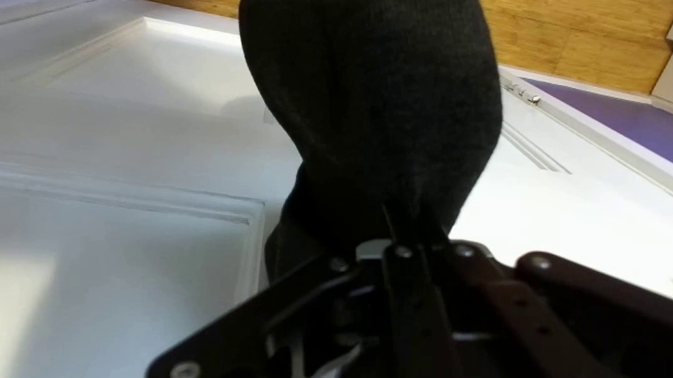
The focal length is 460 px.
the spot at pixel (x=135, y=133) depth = 44.3 cm
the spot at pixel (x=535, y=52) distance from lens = 130.3 cm
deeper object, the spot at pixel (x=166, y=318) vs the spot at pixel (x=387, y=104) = the spot at pixel (x=166, y=318)
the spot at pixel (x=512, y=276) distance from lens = 12.4 cm
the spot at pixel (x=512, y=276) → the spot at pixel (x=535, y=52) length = 134.8 cm
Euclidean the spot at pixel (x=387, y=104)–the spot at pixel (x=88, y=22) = 85.8 cm
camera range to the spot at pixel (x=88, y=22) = 81.5 cm
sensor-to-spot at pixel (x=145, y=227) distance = 33.3 cm
